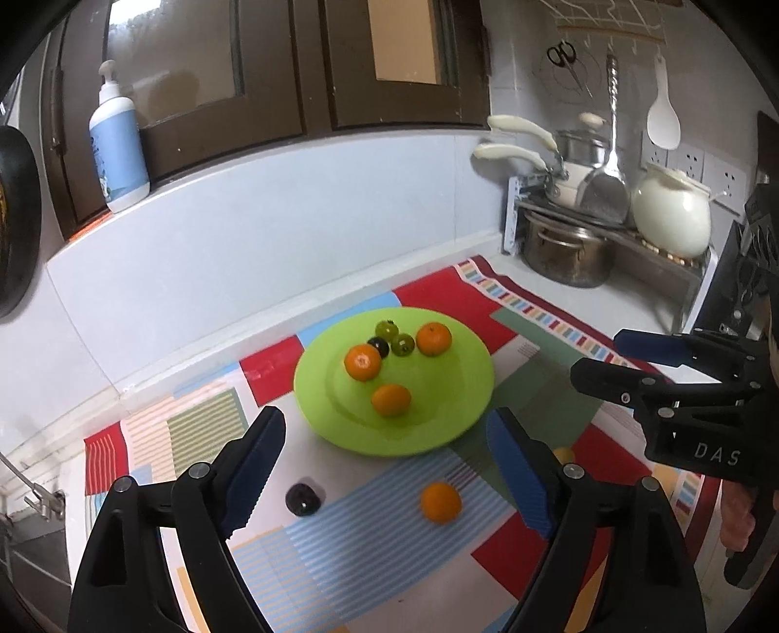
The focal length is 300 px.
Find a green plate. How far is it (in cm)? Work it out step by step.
Position in the image: (458, 390)
Edge pixels: (293, 389), (494, 375)
Span in the image = √((494 - 293)² + (389 - 375)²) = 201 px
Actual span ≈ 21.5 cm
Distance = focal length × actual span / span in the image = 300 × 21.5 / 201 = 32.1 cm
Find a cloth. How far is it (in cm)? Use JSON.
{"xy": [341, 560], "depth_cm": 18.2}
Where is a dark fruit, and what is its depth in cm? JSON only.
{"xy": [379, 346], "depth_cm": 34.5}
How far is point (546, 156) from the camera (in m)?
0.442
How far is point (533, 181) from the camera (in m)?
0.489
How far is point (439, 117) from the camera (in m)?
0.425
